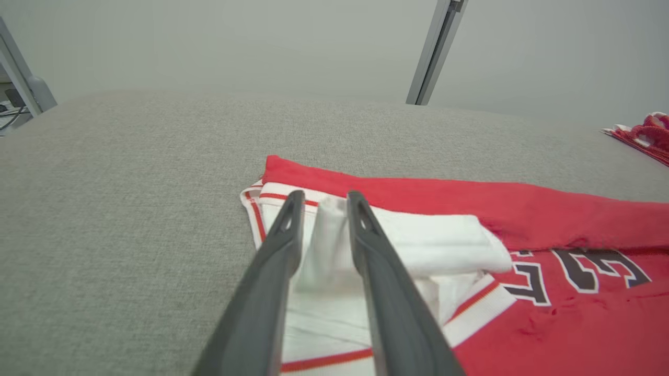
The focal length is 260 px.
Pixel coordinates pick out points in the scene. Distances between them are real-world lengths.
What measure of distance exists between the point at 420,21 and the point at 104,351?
0.719 m

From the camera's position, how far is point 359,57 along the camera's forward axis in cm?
62.7

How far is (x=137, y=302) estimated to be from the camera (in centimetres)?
14.0

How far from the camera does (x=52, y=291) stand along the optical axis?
0.138 metres

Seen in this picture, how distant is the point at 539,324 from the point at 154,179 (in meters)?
0.290

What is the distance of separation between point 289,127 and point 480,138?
0.238 metres

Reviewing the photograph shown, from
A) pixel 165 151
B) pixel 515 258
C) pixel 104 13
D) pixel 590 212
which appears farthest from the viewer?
pixel 104 13

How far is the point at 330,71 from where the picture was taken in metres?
0.648

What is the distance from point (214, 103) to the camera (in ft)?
1.097

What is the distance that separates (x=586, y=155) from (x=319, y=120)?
0.354 meters

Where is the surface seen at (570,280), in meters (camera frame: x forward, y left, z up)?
(0.166, -0.161, -0.068)

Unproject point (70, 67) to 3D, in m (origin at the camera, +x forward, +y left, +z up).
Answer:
(0.609, 0.668, 0.290)

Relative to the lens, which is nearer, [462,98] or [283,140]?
[283,140]

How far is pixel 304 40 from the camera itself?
1.963 ft

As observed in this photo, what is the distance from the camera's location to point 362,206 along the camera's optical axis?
9.6cm

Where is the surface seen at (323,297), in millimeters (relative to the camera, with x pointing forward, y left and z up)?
(127, 5, -59)

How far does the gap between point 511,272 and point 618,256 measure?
10.6 cm

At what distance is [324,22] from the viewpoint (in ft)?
1.882

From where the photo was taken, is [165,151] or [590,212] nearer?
[590,212]

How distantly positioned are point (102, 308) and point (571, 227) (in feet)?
1.040

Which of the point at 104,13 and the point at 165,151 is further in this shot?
the point at 104,13

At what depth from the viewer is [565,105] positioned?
730 mm

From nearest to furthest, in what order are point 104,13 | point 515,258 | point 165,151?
point 515,258
point 165,151
point 104,13
